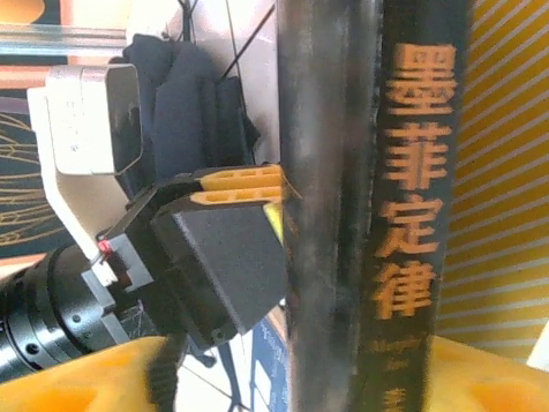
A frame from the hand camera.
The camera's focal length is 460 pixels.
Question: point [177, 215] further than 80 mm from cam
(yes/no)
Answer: yes

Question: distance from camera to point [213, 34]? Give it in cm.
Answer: 40.8 cm

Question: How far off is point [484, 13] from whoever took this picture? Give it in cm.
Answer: 14.9 cm

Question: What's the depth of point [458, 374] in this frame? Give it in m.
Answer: 0.072 m

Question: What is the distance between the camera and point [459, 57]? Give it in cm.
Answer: 5.3 cm

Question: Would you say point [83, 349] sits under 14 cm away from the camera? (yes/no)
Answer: no

